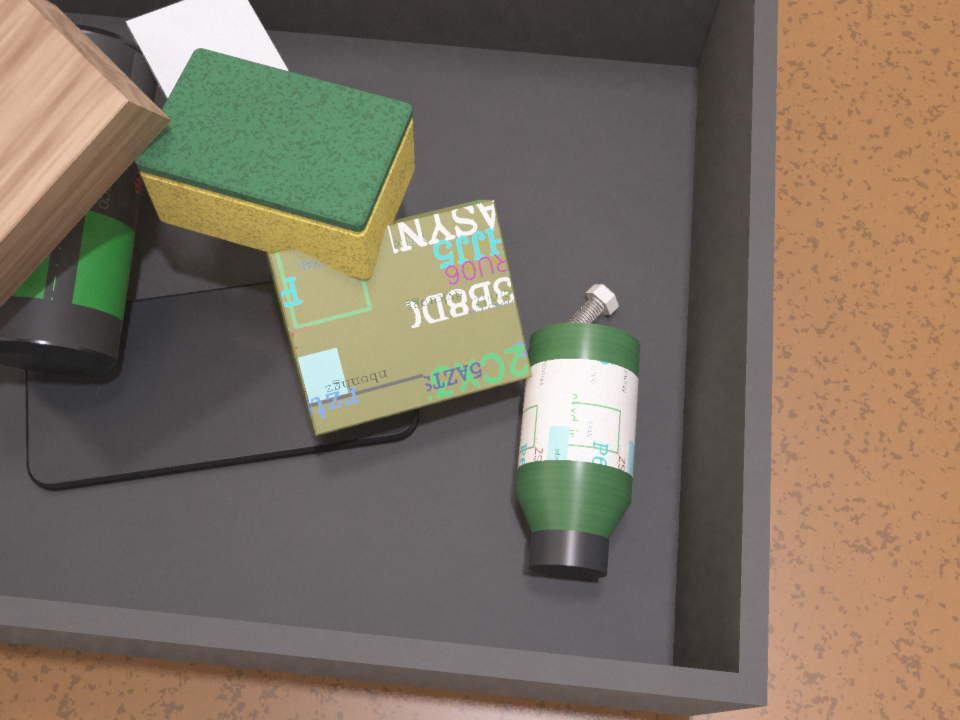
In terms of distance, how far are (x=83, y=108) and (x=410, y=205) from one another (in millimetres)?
174

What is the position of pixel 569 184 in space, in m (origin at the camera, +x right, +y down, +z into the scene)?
(0.041, -0.080, 0.497)

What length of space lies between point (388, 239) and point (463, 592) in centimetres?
14.3

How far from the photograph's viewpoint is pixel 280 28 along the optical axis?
0.523 metres

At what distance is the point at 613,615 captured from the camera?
1.425 feet

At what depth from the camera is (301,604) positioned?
0.436 m

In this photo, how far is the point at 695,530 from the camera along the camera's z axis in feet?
1.334

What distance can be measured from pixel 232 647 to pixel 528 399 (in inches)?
6.34

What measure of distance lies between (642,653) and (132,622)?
20.2cm

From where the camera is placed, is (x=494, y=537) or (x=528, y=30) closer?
(x=494, y=537)

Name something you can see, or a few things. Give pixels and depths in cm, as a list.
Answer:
- phone [184, 397]: 45.6 cm
- bottle [577, 445]: 41.1 cm

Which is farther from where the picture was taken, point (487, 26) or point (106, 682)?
point (487, 26)

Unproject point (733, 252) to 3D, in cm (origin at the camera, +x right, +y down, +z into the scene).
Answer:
(8.9, -3.8, 38.5)

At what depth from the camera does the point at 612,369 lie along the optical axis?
1.388ft

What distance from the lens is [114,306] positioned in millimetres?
432

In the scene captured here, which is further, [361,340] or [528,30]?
[528,30]

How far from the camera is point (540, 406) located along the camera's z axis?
423 millimetres

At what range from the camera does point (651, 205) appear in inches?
19.45
